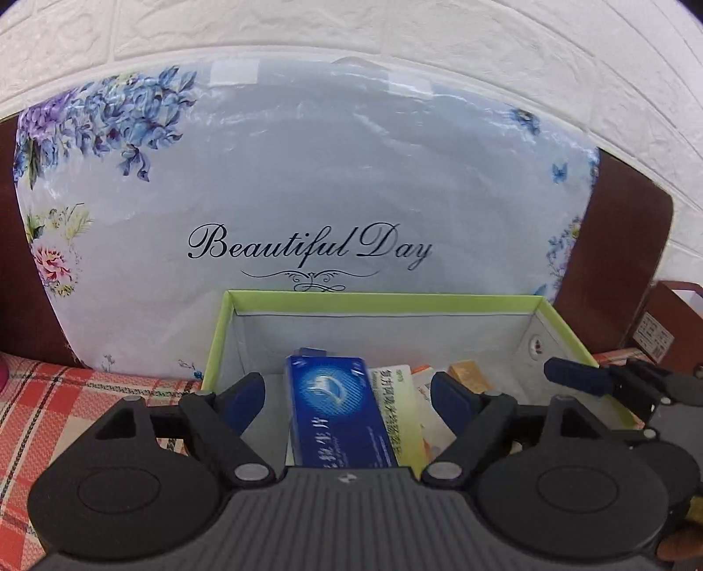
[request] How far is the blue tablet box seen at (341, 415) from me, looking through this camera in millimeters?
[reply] 186
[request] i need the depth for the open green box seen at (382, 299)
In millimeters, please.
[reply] 242
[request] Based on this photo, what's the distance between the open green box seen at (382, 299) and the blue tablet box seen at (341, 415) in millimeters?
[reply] 93
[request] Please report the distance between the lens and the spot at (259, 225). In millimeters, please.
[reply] 201
